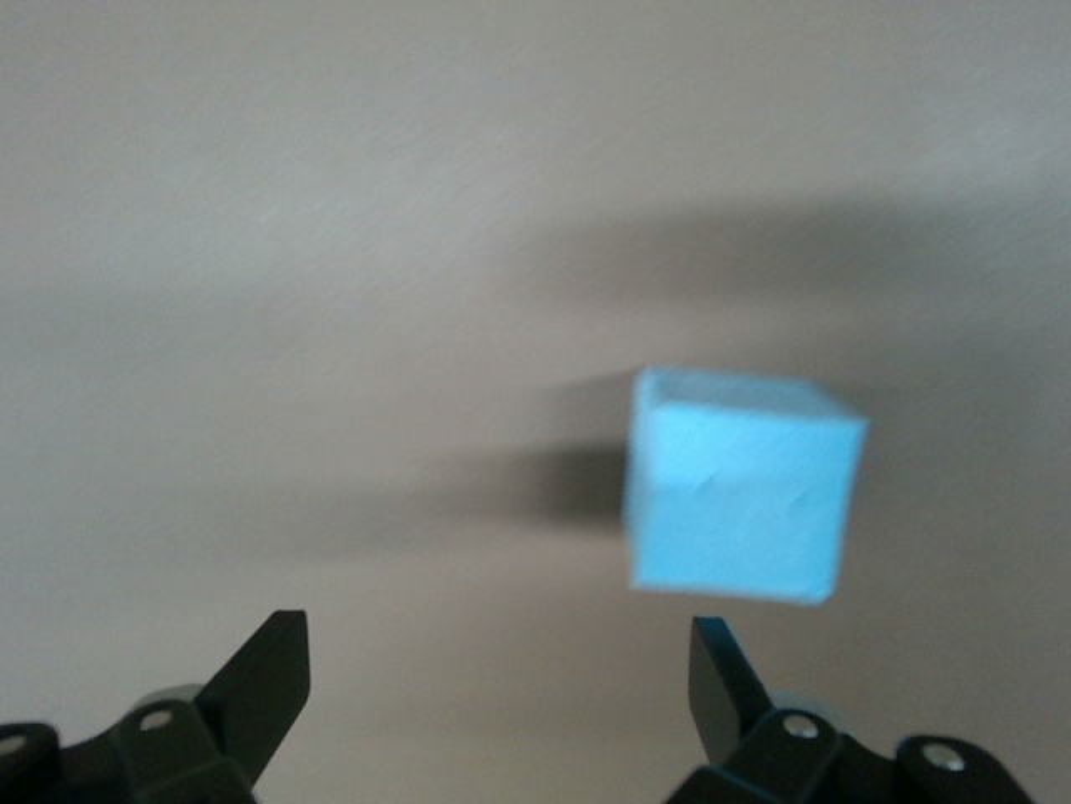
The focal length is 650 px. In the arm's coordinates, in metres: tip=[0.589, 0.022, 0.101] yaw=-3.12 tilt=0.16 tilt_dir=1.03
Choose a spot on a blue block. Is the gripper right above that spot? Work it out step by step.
Blue block: pixel (745, 486)
Where the gripper would land: (535, 512)
Error right in the picture ≈ 0.069 m
Error up in the picture ≈ 0.030 m
Picture right, in the arm's axes = (cos(yaw), sin(yaw)) = (cos(-3.12), sin(-3.12)) = (-1.000, -0.022)
Picture up, in the arm's axes = (-sin(yaw), cos(yaw)) = (0.022, -1.000)
Move = error right · picture right + error up · picture up = 0.069 · (-1.000, -0.022) + 0.030 · (0.022, -1.000) = (-0.068, -0.032) m
Target = tip + move = (0.589, 0.022) + (-0.068, -0.032) = (0.521, -0.010) m
Distance to move = √((-0.068)² + (-0.032)²) = 0.075 m
Lined up (within 0.02 m)? 0.075 ≥ 0.02, so no
